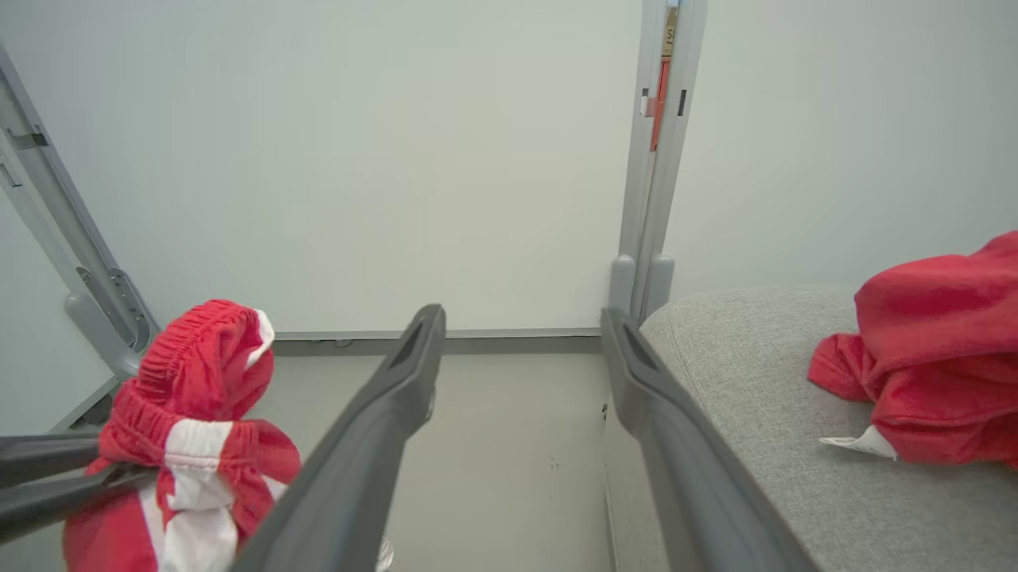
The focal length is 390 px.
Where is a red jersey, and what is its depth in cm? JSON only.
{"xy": [931, 374], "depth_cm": 17.6}
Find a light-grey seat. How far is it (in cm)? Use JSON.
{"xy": [779, 444], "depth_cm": 23.0}
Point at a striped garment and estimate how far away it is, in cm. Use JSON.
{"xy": [192, 429], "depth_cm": 15.8}
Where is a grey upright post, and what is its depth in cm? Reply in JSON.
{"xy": [654, 175], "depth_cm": 61.1}
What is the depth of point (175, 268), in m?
0.716
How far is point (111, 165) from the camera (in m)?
0.619
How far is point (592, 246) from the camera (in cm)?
67.3
